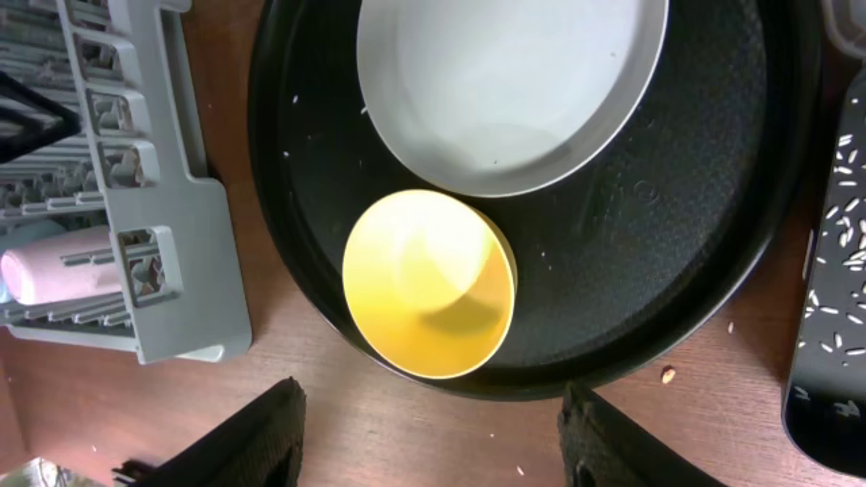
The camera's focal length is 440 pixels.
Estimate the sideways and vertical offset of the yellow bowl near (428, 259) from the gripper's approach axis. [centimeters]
0.2 centimeters left, 7.1 centimeters down

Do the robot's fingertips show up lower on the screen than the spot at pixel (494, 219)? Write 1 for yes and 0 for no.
1

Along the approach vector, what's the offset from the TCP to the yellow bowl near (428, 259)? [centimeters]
about 21.0 centimeters

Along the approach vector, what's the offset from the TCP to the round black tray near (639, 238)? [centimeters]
about 16.0 centimeters

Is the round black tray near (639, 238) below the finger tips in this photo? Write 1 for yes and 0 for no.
0

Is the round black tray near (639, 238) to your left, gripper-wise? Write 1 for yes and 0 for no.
0

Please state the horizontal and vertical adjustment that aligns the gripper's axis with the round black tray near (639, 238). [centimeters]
12.0 centimeters right, 3.2 centimeters down

